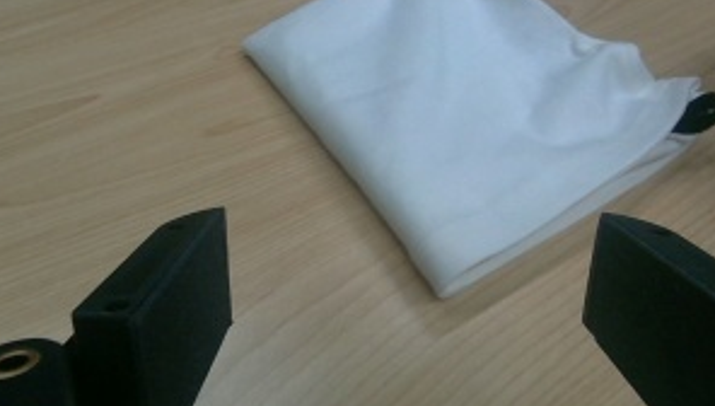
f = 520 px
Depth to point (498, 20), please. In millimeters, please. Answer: 282 millimeters
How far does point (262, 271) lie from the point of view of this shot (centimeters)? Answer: 20.1 centimeters
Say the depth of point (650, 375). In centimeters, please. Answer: 8.2 centimeters
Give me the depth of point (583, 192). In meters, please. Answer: 0.209 meters
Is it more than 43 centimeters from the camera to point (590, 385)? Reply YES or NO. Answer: NO
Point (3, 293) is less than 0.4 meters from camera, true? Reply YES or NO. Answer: YES
